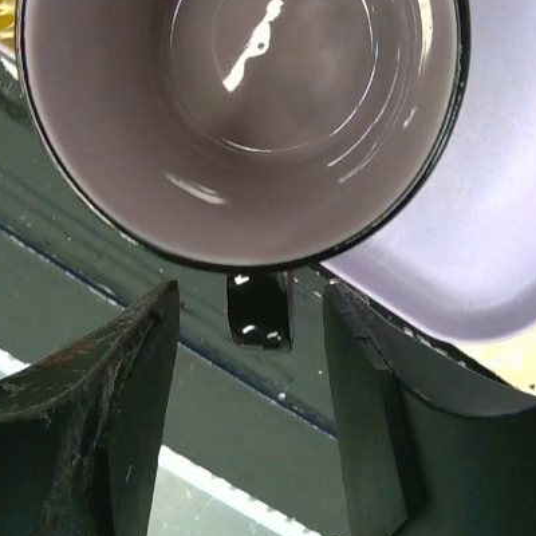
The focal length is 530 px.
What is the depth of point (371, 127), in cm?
12.7
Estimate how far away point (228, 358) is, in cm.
22.5
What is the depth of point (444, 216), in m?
0.196
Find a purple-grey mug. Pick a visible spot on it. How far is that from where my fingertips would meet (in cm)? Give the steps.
Where the fingertips would meet: at (252, 295), depth ≈ 14.9 cm
Purple-grey mug: at (243, 66), depth ≈ 16.9 cm
Forward = object depth - fingertip depth = 16.9 - 14.9 = 2.0 cm
Right of the fingertips ≈ -0.3 cm
Down from the fingertips ≈ -7.1 cm
Total distance = √(forward² + right² + down²) = √(2.0² + (-0.3)² + (-7.1)²) = 7.4 cm
